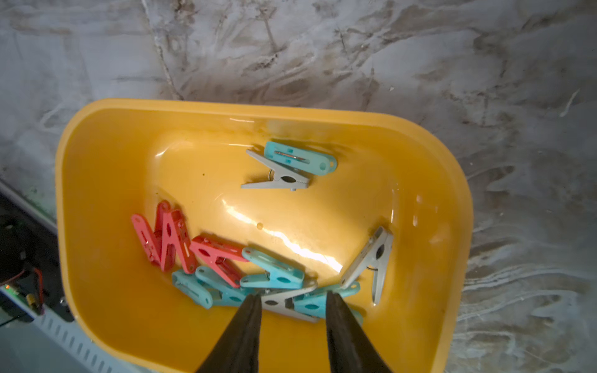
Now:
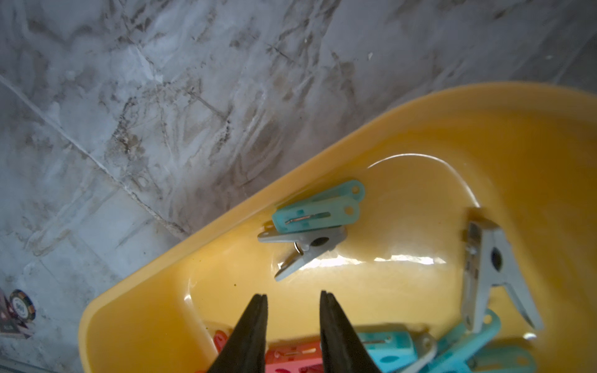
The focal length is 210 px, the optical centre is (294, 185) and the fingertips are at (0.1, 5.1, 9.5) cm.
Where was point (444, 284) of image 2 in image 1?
[343, 255]
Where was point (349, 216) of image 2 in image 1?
[320, 170]
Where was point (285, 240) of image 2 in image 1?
[265, 164]
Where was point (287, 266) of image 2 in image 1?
[254, 182]
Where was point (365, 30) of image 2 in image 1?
[399, 71]
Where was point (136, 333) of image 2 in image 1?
[112, 151]
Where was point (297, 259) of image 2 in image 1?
[264, 181]
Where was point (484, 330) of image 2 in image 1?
[348, 289]
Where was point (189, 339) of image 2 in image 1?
[140, 193]
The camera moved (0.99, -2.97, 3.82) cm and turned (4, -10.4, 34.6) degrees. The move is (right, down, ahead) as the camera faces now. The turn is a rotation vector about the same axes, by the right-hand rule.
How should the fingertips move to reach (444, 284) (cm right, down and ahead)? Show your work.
Match in image 1: (343, 255)
Lens distortion: small
Corrected for the turn = (343, 255) rotated by (-4, 10.4, -34.6) degrees = (425, 220)
Shift in y = 220 - 284 = -64 px
Pixels from centre = 220 - 185 = 35 px
Depth = (focal length * move down - pixels from centre * move ahead) / shift = (210 * (-2.97) - 35 * 3.82) / (-64) = (-623.7 - 133.7) / (-64) = -757.4 / (-64) = 11.8 cm
Right of the camera ~ 8.5 cm
Down from the camera ~ 5.2 cm
Offset = (right, down, depth) - fingertips = (8.5, 5.2, 11.8) - (0.1, 5.1, 9.5) = (8.4, 0.1, 2.3) cm
Between the fingers? no
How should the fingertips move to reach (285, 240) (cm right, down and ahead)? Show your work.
Match in image 1: (265, 164)
Lens distortion: small, but non-square pixels can throw off triangulation
Depth by eye ~ 13.0 cm
Right of the camera ~ -0.5 cm
Down from the camera ~ 3.2 cm
Offset = (right, down, depth) - fingertips = (-0.5, 3.2, 13.0) - (0.1, 5.1, 9.5) = (-0.6, -1.9, 3.5) cm
Between the fingers? no
